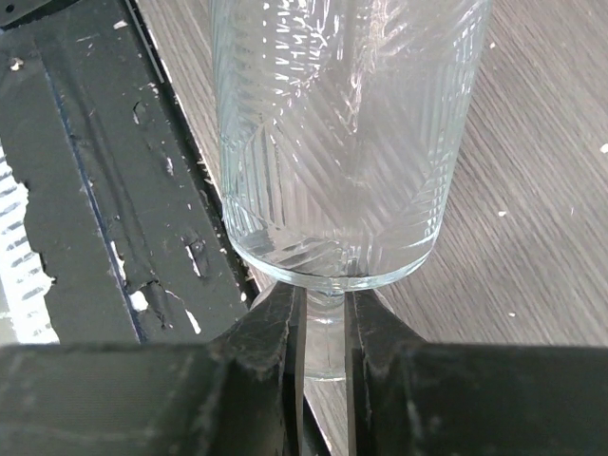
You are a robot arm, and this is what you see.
Say the depth of pixel [593, 42]. Answer in cm. Answer in JSON.
Answer:
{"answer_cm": 20.6}
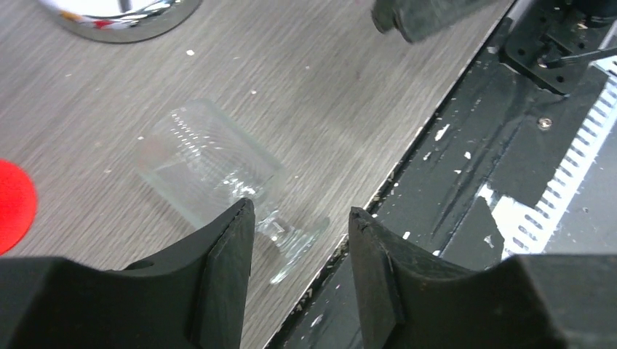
Say the depth of pixel [570, 143]. Answer in cm. Answer in JSON.
Answer:
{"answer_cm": 26.7}
